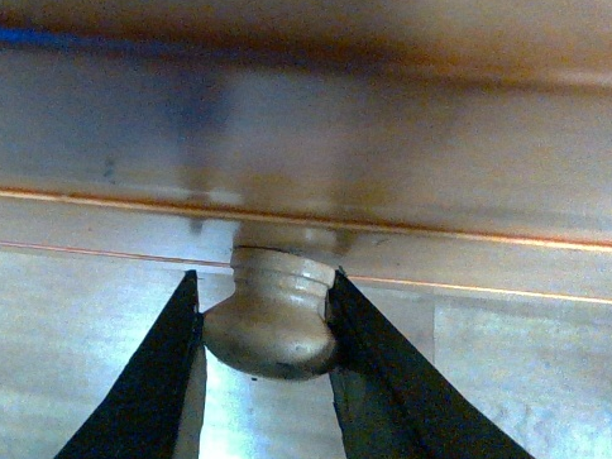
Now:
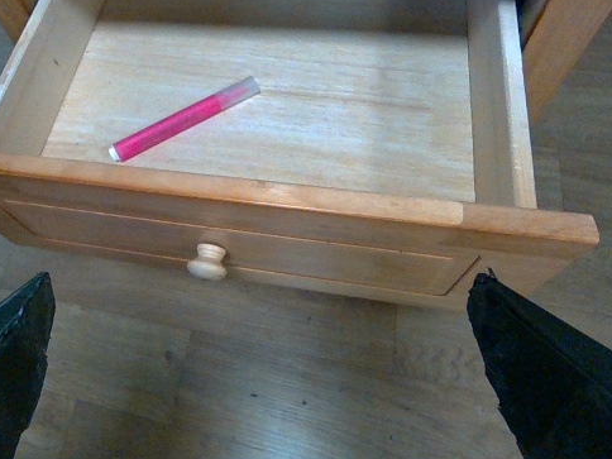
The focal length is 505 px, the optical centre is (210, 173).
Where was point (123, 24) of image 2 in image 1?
out of view
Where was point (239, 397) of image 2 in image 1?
out of view
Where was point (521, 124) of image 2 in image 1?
out of view
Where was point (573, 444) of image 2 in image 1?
on the gripper
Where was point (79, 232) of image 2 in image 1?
out of view
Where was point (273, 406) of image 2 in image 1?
out of view
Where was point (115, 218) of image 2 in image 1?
out of view
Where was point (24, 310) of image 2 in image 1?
on the gripper
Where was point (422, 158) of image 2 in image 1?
out of view
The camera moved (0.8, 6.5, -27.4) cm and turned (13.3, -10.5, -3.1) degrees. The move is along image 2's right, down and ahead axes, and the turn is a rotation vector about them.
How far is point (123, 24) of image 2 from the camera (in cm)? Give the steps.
Same point in image 1: out of view, so can't triangulate
Depth by eye: about 47.0 cm
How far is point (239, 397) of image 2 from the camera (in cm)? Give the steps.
Same point in image 1: out of view, so can't triangulate
Depth by eye: about 57.3 cm
